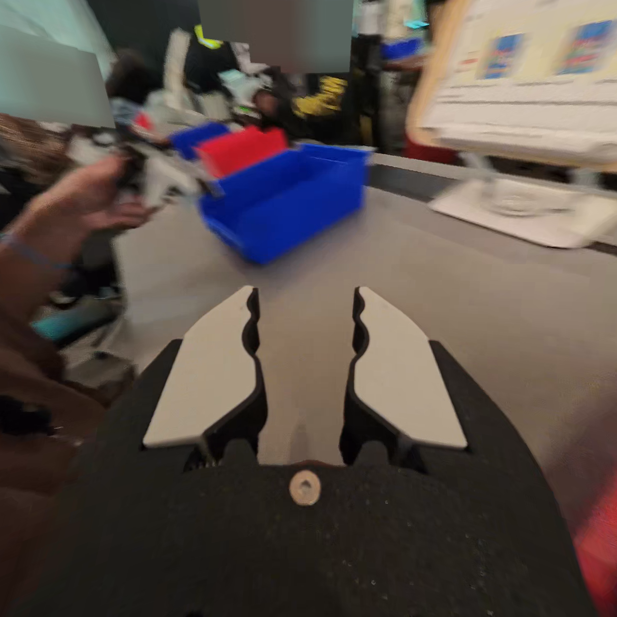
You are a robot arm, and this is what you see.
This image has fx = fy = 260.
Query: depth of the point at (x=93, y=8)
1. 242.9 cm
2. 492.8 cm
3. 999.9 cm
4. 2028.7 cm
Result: 1
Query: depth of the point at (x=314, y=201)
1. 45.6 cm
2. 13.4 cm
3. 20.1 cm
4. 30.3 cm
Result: 1
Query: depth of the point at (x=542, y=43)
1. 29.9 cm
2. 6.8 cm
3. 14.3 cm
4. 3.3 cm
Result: 1
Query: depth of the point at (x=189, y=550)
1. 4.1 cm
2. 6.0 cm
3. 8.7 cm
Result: 1
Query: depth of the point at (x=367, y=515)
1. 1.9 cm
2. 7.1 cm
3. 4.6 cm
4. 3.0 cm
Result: 3
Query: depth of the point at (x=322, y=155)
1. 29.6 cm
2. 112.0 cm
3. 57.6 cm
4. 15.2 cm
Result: 3
